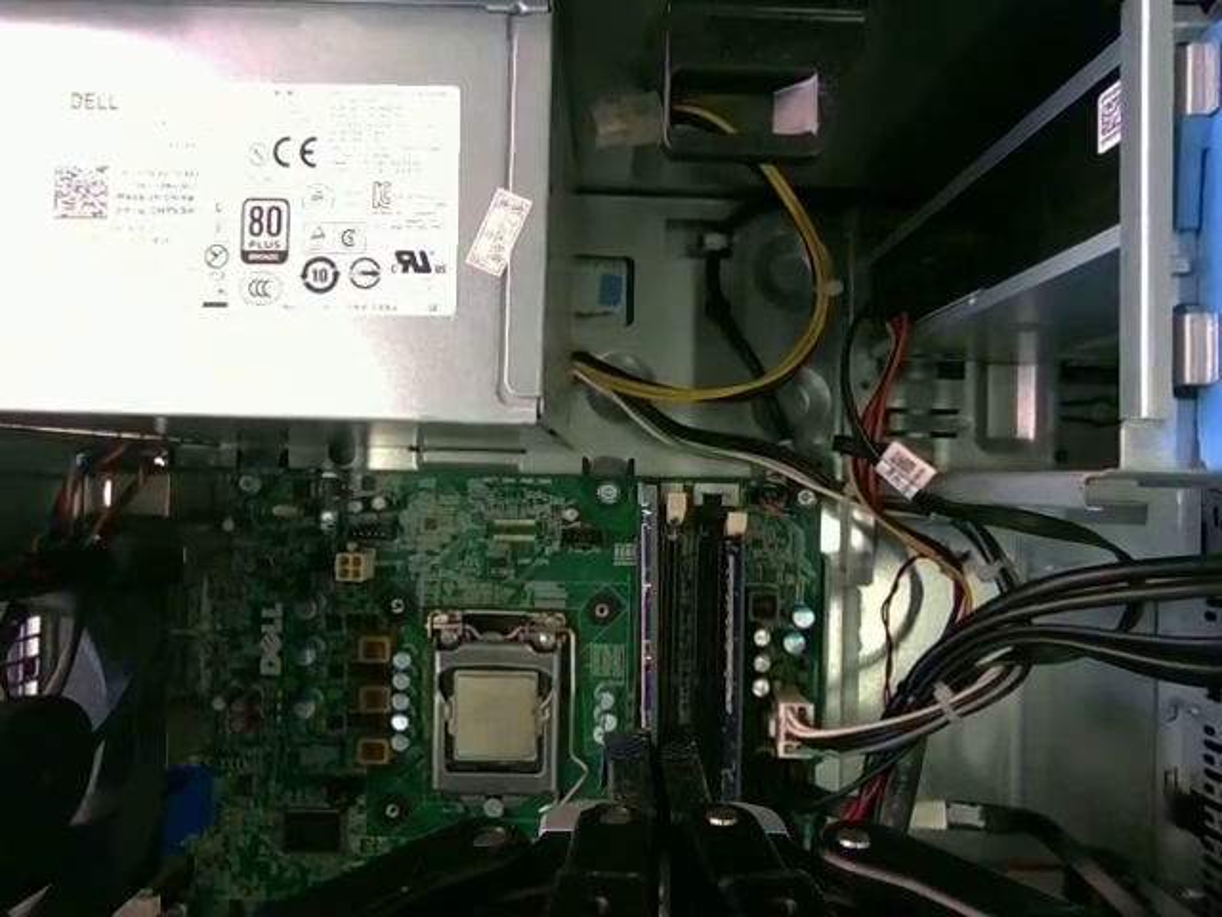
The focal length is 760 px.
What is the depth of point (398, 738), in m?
0.268
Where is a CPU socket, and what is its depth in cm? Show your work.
Pixel: (499, 660)
Edges: (497, 612), (497, 795)
Apparent span = 795 - 612 = 183 px
Real span ≈ 6.6 cm
Distance = focal length · real span / apparent span = 760 · 6.6 / 183 = 27.4 cm
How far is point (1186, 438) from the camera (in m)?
0.135
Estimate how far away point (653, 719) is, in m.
0.269
